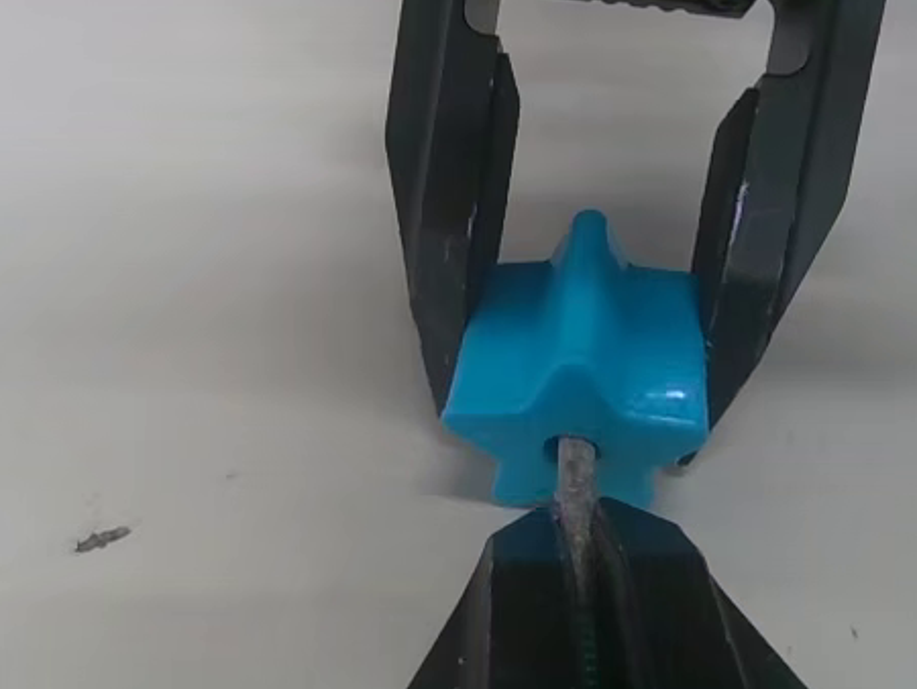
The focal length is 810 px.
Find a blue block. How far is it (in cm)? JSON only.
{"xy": [583, 367], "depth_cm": 9.9}
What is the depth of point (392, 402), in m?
0.13
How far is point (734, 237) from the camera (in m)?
0.10
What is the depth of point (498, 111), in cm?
11.2
